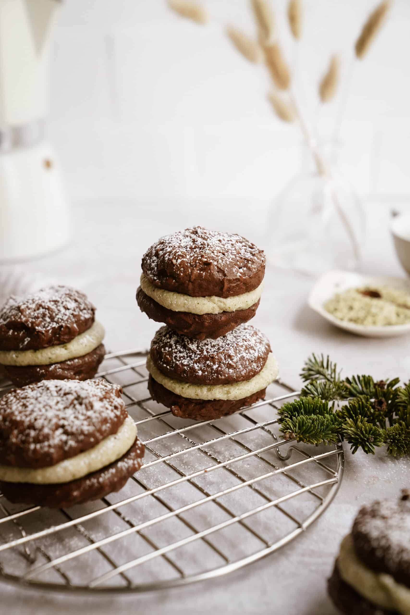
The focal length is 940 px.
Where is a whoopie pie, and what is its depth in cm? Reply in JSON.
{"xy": [209, 372], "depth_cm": 50.6}
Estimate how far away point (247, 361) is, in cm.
51.3
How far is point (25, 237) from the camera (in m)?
0.753
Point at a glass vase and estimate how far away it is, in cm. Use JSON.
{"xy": [316, 218], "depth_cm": 76.1}
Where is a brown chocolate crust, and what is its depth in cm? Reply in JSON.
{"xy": [204, 263], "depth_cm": 48.9}
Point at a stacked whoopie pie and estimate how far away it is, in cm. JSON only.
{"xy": [205, 324], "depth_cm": 49.6}
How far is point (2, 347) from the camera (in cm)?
52.3
